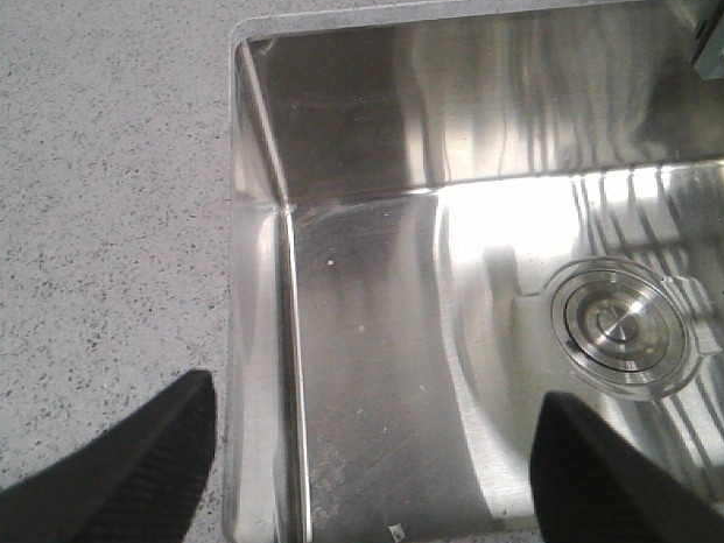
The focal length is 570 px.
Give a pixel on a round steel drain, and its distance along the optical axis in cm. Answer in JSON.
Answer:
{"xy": [619, 328], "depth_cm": 51.4}

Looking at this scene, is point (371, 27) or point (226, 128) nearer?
point (226, 128)

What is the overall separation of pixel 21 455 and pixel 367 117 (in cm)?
35.1

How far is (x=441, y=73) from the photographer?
457mm

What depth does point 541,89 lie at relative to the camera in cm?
49.0

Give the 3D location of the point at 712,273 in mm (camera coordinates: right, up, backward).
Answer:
(324, -1, -541)

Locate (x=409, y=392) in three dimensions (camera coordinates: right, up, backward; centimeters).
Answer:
(3.9, -9.9, -47.8)

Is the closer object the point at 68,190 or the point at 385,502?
the point at 68,190

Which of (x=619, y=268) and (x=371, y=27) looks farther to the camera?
(x=619, y=268)

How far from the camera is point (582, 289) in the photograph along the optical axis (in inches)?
20.93

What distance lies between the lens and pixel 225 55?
37.9 centimetres

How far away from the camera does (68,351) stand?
27.1cm

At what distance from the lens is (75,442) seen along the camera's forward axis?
0.821ft

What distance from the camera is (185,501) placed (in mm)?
99

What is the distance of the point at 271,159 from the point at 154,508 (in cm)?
45.0

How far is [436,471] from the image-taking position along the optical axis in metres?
0.45

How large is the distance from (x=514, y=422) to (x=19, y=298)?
0.36 m

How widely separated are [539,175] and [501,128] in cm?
8.3
